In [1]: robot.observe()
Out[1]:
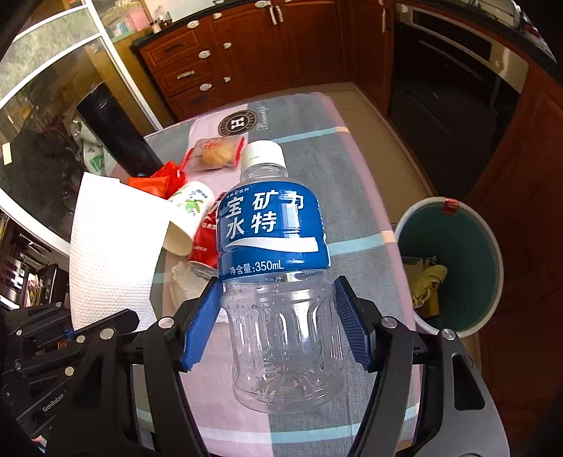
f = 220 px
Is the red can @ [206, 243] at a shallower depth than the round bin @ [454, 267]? Yes.
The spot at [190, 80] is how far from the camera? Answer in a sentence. It's about 41.6in away.
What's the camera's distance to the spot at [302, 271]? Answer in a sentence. Its depth is about 3.8in.
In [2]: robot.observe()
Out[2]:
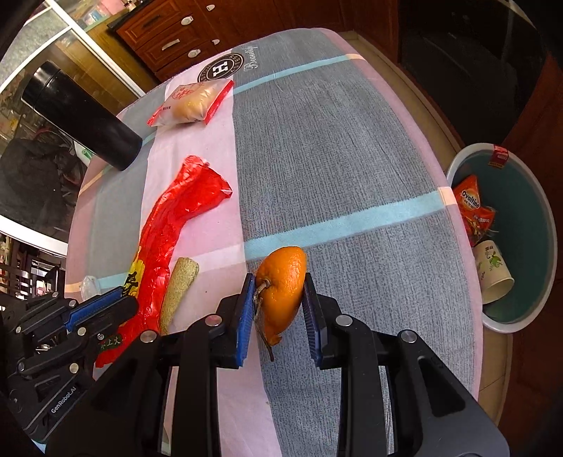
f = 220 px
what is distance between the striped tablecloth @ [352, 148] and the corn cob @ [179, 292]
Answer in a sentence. It's about 7.3in.
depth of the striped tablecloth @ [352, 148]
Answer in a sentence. It's about 6.4in away.
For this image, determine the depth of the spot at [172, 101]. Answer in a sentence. Its depth is about 8.6in.
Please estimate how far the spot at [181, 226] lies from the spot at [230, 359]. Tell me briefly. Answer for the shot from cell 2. 5.7in
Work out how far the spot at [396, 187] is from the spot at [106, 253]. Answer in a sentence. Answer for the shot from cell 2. It comes to 13.4in.
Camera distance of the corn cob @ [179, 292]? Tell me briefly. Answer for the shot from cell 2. Around 6.4in.
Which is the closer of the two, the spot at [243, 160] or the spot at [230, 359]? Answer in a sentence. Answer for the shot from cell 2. It looks like the spot at [230, 359] is nearer.
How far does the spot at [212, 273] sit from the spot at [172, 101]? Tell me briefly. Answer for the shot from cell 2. Best guess: 8.6in.
